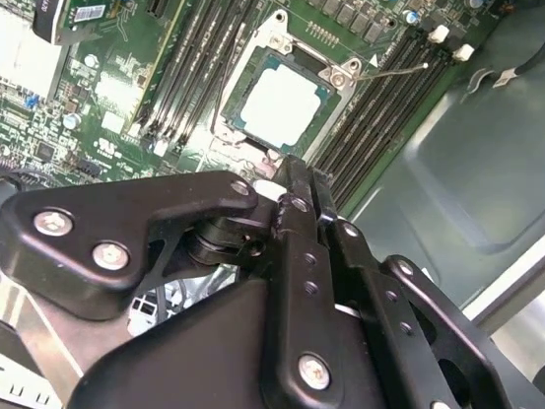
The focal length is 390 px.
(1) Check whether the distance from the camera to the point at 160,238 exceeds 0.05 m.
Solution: Yes.
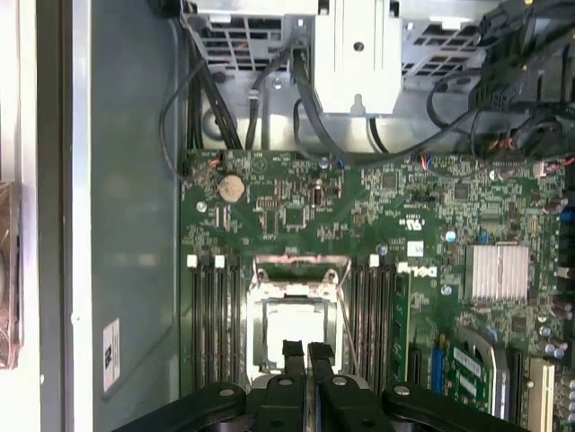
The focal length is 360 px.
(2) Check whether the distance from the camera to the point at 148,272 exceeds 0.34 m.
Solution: No.
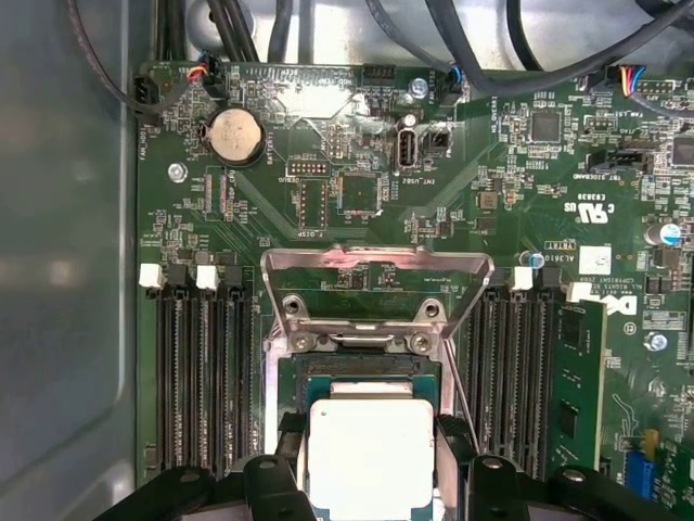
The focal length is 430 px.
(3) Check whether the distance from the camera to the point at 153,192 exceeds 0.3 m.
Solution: No.
